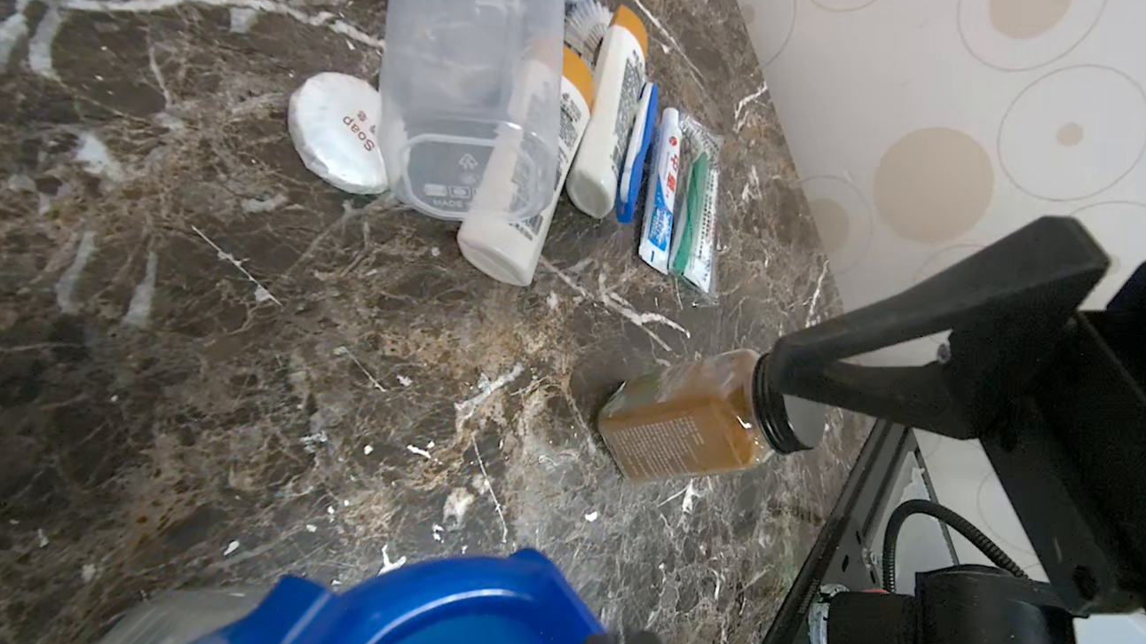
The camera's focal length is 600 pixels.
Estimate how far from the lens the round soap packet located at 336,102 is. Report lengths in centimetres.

It's about 23.4 cm away.

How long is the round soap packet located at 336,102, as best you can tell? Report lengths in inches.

It's about 1.7 in long.

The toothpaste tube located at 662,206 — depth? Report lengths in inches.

Looks like 15.1 in.

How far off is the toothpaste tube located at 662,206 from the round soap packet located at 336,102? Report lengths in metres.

Somewhere around 0.204 m.

